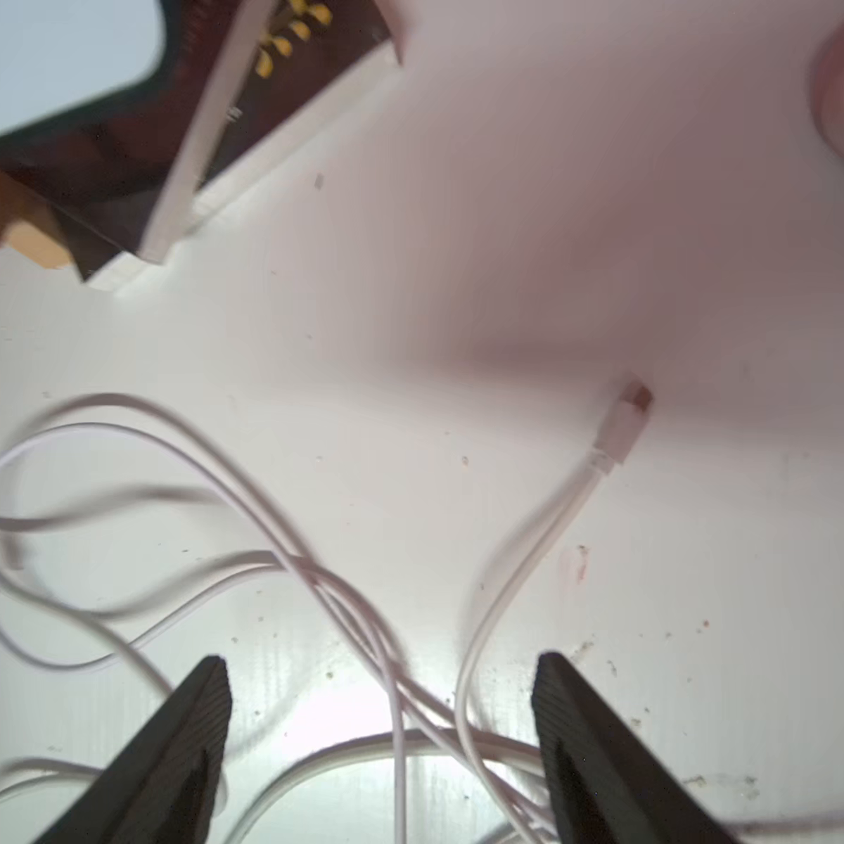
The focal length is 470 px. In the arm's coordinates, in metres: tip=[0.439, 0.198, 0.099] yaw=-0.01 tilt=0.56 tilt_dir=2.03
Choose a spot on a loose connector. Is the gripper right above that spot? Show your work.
Loose connector: at (627, 418)
Going straight down, the gripper lands at: (438, 569)
Offset right in the image ≈ 0.062 m
Offset up in the image ≈ 0.052 m
Image right, in the arm's axes = (cos(yaw), sin(yaw)) = (cos(-0.01), sin(-0.01)) = (1.000, -0.010)
Image up, in the arm's axes = (-sin(yaw), cos(yaw)) = (0.010, 1.000)
Move = offset right × image right + offset up × image up = 0.062 × (1.000, -0.010) + 0.052 × (0.010, 1.000) = (0.063, 0.051) m
Goal = tip + move = (0.439, 0.198) + (0.063, 0.051) = (0.502, 0.249) m
Length of the move = √(0.063² + 0.051²) = 0.081 m
Lined up (within 0.02 m)? 0.081 ≥ 0.02, so no
